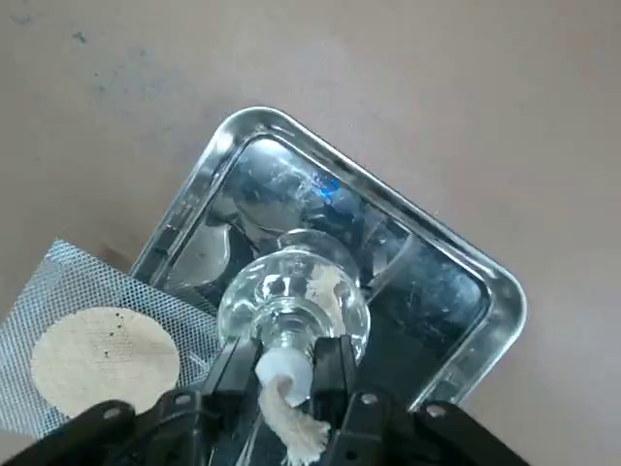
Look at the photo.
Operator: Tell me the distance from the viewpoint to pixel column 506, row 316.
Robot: Maybe 22 centimetres.
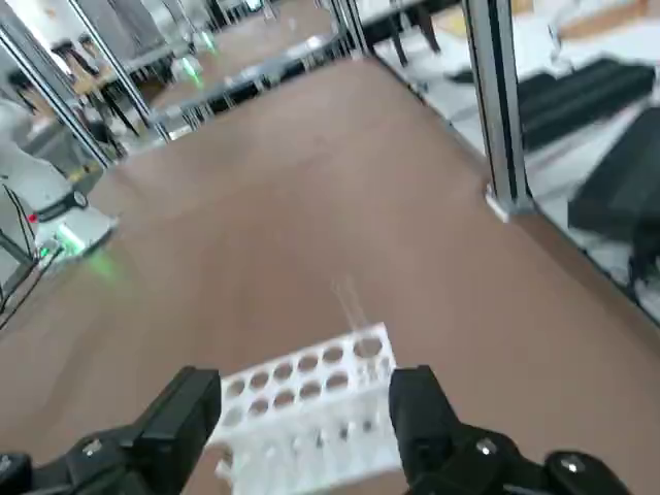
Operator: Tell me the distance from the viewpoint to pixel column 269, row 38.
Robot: Maybe 274 centimetres.
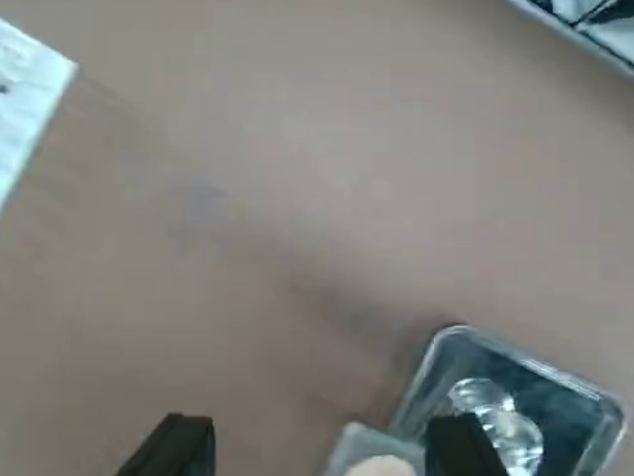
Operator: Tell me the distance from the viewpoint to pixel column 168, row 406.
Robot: Maybe 50 centimetres.
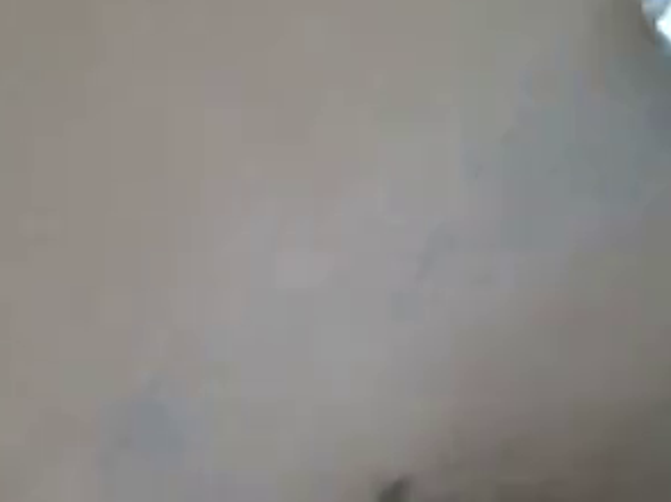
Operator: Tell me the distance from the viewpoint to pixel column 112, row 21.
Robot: Maybe 40 centimetres.
